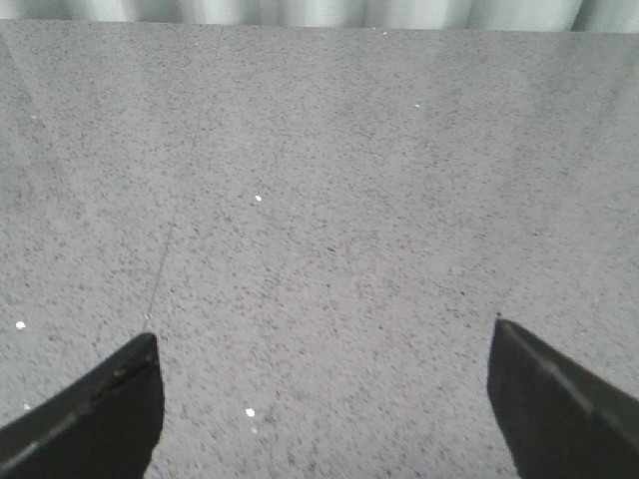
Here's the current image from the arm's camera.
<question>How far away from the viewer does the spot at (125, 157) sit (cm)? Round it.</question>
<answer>Looks like 44 cm.</answer>
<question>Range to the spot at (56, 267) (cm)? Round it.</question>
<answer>About 35 cm from the camera.</answer>
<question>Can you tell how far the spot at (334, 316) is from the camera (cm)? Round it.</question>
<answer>Around 33 cm.</answer>
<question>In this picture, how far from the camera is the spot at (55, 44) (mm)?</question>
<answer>The depth is 566 mm.</answer>
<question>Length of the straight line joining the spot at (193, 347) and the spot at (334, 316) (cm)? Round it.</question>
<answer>Best guess: 9 cm.</answer>
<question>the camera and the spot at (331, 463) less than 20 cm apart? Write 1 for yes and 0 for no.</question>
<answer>0</answer>
